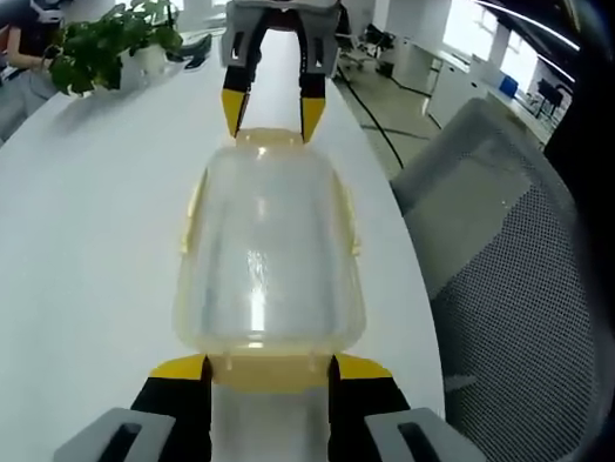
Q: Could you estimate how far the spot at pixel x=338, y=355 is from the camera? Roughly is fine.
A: 10 cm
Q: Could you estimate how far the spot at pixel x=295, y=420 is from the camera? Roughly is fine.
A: 15 cm
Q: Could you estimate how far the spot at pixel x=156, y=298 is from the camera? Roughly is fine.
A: 19 cm
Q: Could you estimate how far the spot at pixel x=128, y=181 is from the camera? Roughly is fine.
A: 26 cm
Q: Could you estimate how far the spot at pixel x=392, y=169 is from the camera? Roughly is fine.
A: 182 cm
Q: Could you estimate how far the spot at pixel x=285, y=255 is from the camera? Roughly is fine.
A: 21 cm
